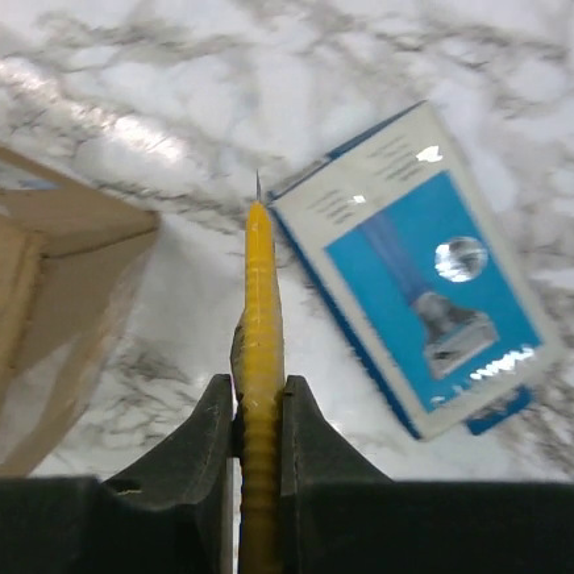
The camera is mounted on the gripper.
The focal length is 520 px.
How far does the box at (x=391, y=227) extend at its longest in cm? 21.4 centimeters.
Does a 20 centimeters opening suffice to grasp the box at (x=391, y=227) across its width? Yes.
